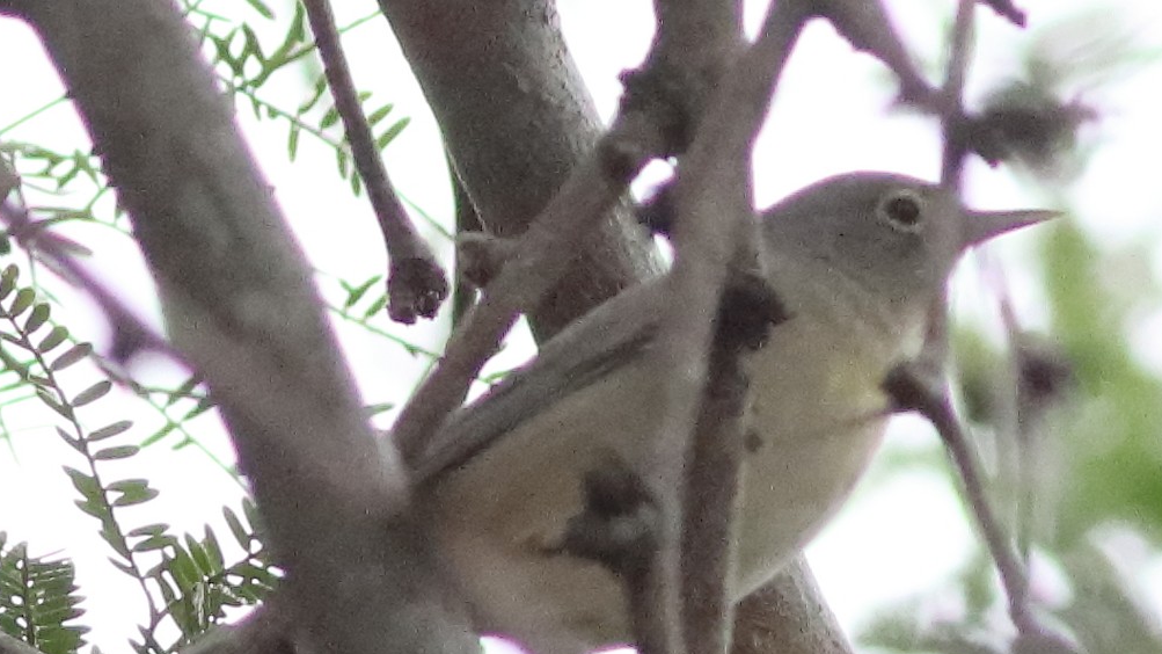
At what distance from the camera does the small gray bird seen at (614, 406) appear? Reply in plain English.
In this image, the depth of the small gray bird seen at (614, 406) is roughly 239mm.
